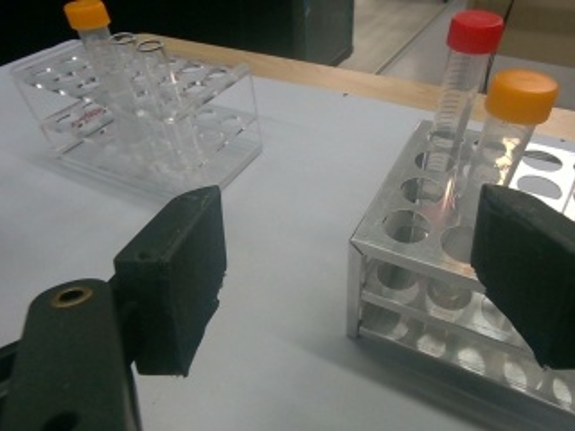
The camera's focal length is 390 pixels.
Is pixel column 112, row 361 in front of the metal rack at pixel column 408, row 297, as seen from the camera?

Yes

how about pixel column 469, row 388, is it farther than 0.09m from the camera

Yes

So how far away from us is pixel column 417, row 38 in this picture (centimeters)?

Approx. 234.5cm

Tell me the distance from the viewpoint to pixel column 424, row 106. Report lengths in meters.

Approx. 0.408m

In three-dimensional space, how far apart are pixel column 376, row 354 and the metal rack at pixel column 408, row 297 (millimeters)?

Approx. 46mm

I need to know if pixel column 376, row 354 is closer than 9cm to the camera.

No

